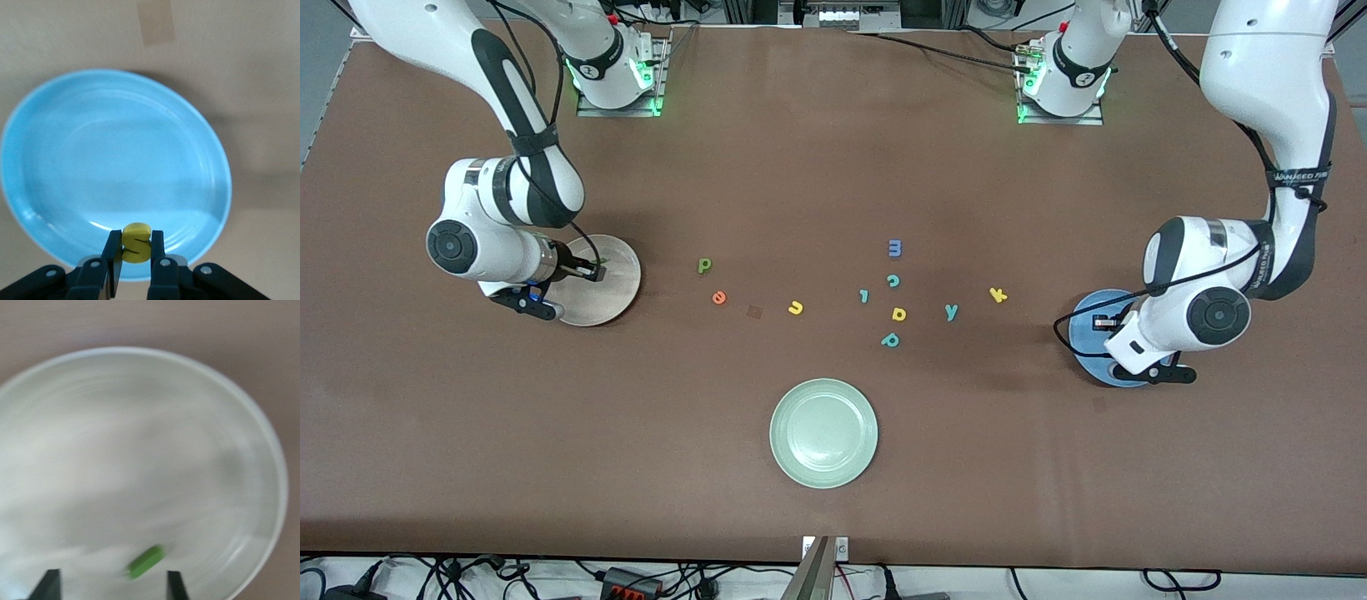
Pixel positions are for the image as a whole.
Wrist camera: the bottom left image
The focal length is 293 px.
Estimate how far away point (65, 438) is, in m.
0.171
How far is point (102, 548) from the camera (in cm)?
20.4
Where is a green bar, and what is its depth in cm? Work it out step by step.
Position in the image: (146, 561)
Opposite edges: (126, 576), (164, 546)
Span in pixels = sqrt((164 - 126)^2 + (576 - 546)^2) = 48 px
Real span: about 3.6 cm
Depth = focal length * real span / span in pixels = 293 * 3.6 / 48 = 22.0 cm
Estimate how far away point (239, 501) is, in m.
0.189
